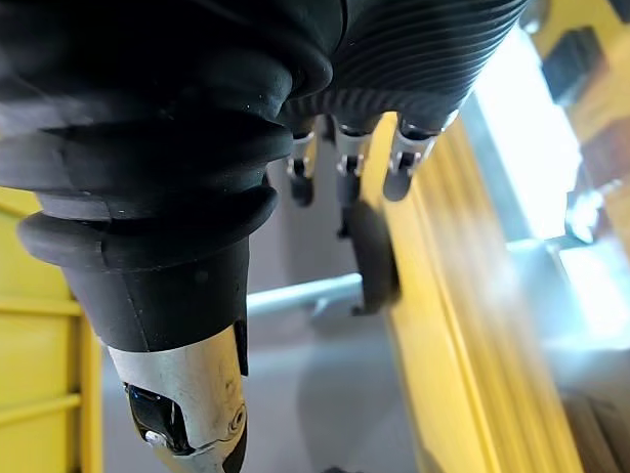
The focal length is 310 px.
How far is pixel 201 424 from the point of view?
0.089 m

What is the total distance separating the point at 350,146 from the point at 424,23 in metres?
0.082

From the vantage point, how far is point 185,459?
9.1 cm

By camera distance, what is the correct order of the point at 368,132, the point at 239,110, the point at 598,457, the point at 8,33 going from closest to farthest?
the point at 8,33
the point at 239,110
the point at 368,132
the point at 598,457

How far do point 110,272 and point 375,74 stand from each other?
0.086 m

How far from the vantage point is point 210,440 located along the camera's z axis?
0.300ft

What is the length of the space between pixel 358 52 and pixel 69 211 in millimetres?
75

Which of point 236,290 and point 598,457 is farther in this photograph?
point 598,457

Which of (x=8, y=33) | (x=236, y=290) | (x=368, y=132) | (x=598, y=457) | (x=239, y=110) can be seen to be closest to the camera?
(x=8, y=33)

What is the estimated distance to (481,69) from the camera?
0.094m

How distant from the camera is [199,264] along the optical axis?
0.069 m

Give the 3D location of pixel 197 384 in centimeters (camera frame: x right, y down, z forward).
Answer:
(-3.2, 4.1, 8.3)

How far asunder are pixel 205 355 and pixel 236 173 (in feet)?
0.164

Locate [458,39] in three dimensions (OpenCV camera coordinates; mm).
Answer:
(36, -50, 81)

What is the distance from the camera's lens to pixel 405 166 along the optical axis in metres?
0.161

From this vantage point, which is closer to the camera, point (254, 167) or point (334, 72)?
point (254, 167)

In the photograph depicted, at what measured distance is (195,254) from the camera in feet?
0.203

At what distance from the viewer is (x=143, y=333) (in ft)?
0.236

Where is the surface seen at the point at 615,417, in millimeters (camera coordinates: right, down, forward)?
(363, 219, 368)

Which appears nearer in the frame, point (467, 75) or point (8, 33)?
point (8, 33)

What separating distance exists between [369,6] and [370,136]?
87mm

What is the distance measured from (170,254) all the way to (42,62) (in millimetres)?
34

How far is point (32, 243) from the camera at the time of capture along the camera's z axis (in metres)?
0.059
